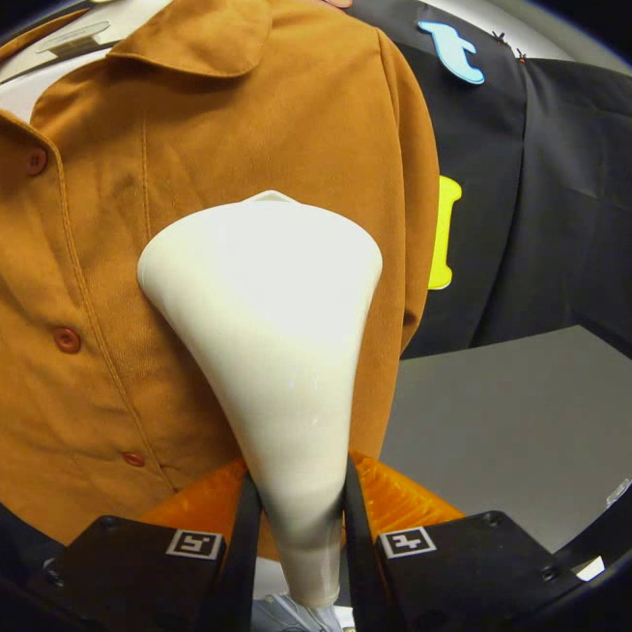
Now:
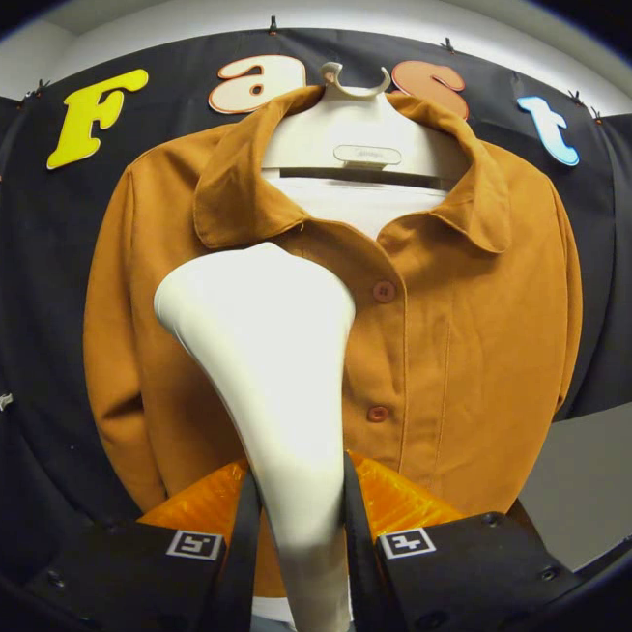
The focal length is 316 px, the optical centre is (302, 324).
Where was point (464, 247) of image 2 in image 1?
[159, 79]
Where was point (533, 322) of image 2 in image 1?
[318, 179]
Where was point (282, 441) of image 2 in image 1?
moved
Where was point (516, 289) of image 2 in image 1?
[274, 128]
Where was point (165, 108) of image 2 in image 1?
out of view
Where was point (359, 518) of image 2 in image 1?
on the gripper
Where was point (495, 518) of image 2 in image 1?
on the gripper
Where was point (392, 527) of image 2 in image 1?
on the gripper
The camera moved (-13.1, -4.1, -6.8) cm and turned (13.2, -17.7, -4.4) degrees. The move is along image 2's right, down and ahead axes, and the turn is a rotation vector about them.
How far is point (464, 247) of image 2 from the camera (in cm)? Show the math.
In image 1: (159, 79)
Lens distortion: too large to triangulate
Depth ≈ 19.3 cm
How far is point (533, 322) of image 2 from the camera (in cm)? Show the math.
In image 1: (318, 179)
Lens distortion: too large to triangulate
Depth ≈ 20.4 cm
